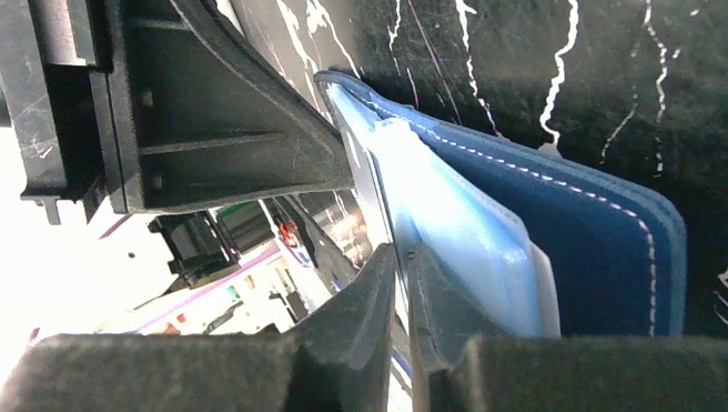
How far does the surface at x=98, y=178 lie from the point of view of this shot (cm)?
15.5 centimeters
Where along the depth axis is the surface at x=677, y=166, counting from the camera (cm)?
7.0 centimeters
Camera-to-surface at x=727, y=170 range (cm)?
6.3 centimeters
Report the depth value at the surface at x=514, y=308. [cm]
10.2 centimeters
